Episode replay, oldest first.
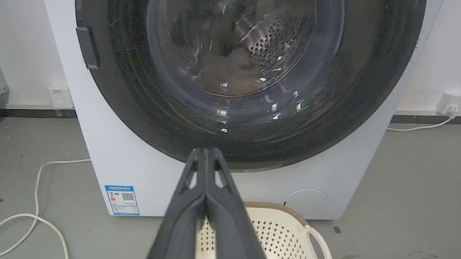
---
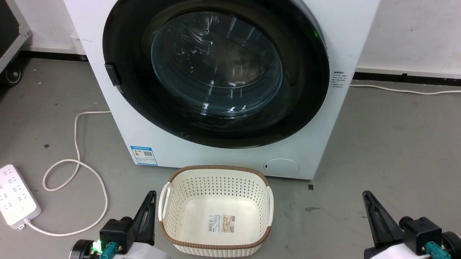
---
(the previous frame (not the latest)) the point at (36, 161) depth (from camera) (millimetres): 828
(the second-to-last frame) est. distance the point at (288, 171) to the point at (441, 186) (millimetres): 634
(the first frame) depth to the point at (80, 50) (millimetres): 389
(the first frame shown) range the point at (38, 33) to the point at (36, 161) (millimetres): 486
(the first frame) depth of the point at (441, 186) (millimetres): 839
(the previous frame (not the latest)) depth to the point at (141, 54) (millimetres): 402
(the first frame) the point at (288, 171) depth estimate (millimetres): 561
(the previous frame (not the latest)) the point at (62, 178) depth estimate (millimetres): 761
